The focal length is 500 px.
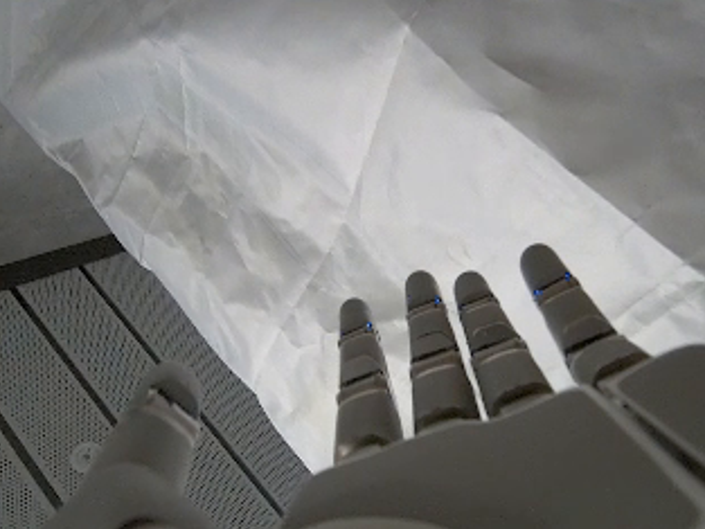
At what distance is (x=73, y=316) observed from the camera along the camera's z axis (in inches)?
55.01

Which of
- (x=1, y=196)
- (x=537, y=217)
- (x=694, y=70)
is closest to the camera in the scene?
(x=694, y=70)

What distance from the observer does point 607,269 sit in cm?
33.3

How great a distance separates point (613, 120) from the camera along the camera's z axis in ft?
1.025

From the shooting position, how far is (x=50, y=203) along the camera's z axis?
1.412 m

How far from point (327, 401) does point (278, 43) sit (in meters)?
0.342

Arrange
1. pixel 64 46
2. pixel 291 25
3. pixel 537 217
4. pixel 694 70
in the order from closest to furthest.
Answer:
pixel 694 70, pixel 537 217, pixel 291 25, pixel 64 46

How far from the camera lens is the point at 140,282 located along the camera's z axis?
157.6 centimetres

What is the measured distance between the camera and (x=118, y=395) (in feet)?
4.247

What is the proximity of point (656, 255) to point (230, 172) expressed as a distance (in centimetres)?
44.3

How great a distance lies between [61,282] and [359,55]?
137.3 centimetres

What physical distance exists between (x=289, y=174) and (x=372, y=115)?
0.138 meters

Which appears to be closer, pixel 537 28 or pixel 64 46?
pixel 537 28

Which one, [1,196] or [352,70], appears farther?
[1,196]

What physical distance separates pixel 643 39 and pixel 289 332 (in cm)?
41.2

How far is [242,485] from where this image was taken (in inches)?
49.58

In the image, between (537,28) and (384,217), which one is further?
(384,217)

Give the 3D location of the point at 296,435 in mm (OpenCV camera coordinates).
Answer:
(-72, 201, 625)

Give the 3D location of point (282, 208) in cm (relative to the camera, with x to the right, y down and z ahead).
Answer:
(-7.7, -5.5, 55.2)

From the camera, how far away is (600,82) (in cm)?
31.4

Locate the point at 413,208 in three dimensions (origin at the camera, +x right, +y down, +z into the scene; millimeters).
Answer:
(52, -43, 433)

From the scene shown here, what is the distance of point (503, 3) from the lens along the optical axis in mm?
338

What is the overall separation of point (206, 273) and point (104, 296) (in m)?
1.022
